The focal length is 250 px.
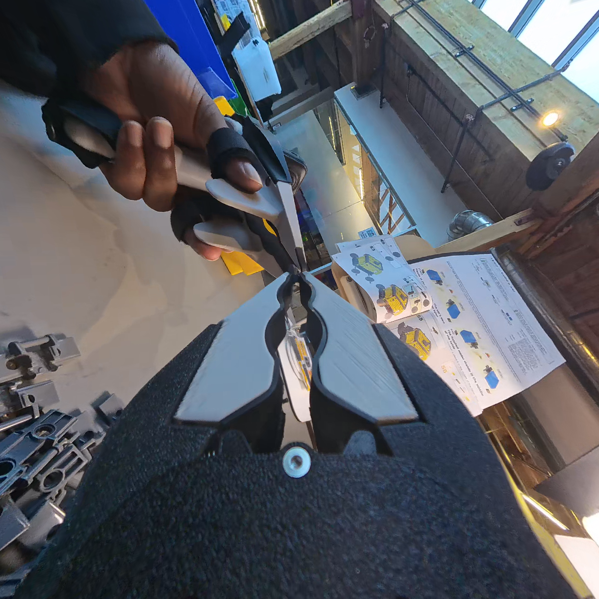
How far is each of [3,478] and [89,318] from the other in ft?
0.282

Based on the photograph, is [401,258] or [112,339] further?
[401,258]

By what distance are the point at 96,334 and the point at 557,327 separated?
11.907 ft

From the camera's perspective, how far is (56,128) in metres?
0.143

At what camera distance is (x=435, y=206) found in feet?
13.568

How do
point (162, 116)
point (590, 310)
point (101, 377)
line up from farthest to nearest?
point (590, 310) > point (162, 116) > point (101, 377)

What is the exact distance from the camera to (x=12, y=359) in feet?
0.352

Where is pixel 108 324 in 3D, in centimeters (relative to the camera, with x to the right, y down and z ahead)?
(-12.0, 1.6, 15.8)

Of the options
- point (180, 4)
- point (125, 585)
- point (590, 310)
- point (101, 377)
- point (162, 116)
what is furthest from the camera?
point (590, 310)

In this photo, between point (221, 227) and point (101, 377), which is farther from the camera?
point (221, 227)

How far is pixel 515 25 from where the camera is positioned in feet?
10.591

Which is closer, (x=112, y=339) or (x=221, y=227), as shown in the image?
(x=112, y=339)

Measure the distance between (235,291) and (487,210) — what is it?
15.407 feet

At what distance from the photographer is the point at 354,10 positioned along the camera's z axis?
416.6 centimetres

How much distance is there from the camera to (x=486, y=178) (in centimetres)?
366.0

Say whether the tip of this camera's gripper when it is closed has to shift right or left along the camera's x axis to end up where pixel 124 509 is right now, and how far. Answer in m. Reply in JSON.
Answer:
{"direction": "left", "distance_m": 0.031}

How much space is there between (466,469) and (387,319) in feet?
1.296

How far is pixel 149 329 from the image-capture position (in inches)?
7.41

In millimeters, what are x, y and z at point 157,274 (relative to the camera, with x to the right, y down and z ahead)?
(-125, -22, 220)

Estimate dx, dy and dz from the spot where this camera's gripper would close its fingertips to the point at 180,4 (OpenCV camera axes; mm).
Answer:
(-207, -497, 284)

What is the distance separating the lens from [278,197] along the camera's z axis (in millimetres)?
170

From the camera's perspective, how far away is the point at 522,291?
2719 millimetres

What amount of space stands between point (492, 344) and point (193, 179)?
0.553m

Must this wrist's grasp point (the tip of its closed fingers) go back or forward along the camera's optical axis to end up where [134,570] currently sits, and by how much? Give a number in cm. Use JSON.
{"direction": "back", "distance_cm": 11.4}

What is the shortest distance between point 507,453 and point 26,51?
17.794 ft

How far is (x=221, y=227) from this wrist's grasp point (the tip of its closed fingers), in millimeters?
76

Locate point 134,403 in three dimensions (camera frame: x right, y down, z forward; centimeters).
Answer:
(-4.4, 2.8, 6.7)
